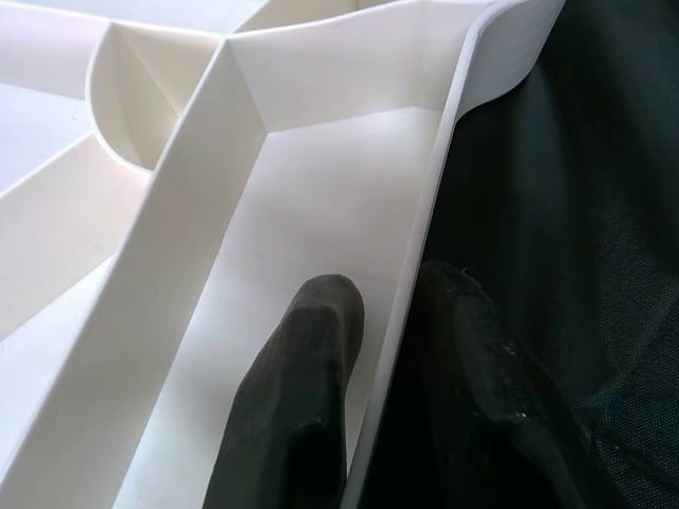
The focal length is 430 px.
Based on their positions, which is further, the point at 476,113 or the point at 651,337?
the point at 476,113

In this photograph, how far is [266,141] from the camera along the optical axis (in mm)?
154

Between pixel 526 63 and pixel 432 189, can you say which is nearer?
pixel 432 189

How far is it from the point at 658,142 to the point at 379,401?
0.121 meters

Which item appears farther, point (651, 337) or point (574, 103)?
point (574, 103)

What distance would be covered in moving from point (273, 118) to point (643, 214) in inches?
4.66

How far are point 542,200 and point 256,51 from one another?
9.5cm

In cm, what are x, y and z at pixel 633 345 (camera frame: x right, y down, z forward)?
(7.0, 2.2, 10.4)

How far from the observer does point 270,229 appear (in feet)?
0.443

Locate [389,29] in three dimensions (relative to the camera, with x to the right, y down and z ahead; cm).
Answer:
(1.2, -6.0, 11.5)

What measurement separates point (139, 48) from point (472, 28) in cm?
10.2

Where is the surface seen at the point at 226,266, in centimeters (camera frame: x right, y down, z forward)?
(-3.6, 0.4, 13.1)

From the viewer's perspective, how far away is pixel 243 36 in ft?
0.403

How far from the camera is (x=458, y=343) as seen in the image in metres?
0.065

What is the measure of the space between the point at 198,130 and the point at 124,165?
24 mm

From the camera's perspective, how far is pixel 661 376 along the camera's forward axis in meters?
0.099

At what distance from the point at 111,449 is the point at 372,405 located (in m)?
0.070

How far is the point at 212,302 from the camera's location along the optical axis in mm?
126

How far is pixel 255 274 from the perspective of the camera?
128 mm

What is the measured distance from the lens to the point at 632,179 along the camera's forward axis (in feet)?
0.410

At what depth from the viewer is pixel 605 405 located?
9.9 cm
